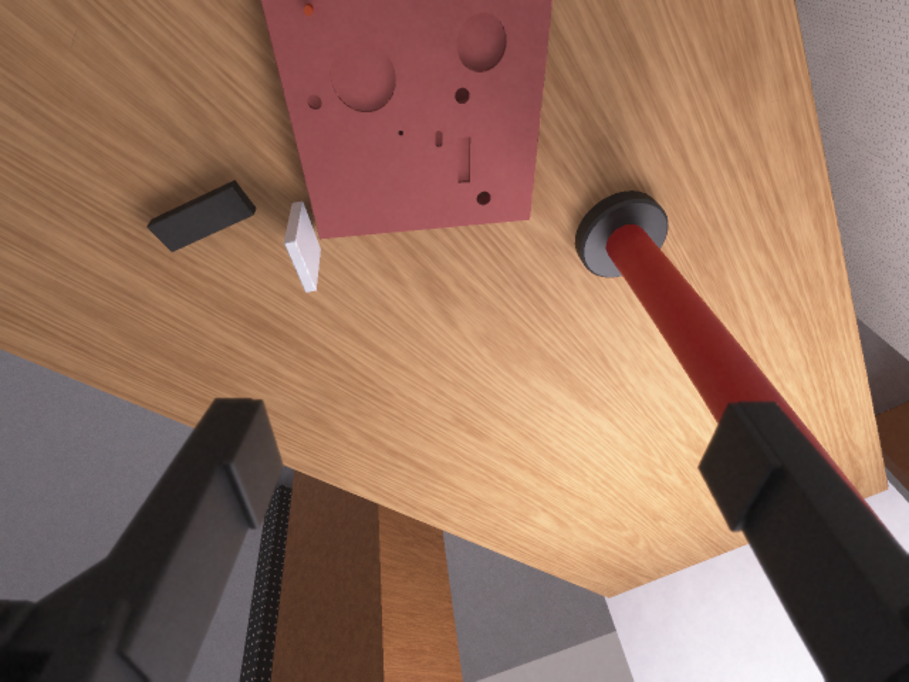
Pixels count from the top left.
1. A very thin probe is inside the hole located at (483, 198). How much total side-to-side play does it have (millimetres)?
13
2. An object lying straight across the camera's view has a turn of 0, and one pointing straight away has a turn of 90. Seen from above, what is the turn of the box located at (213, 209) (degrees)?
21
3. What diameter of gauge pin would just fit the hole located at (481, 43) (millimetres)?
36
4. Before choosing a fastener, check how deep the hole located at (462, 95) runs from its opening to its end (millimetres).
8
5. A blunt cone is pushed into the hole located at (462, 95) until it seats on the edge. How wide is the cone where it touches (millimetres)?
11
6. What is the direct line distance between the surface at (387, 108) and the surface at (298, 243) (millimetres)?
123
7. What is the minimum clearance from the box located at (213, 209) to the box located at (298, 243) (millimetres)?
31
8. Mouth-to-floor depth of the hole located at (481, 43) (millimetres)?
5
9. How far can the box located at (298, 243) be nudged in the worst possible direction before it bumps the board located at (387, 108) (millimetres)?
6
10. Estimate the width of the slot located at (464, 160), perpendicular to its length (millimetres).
11
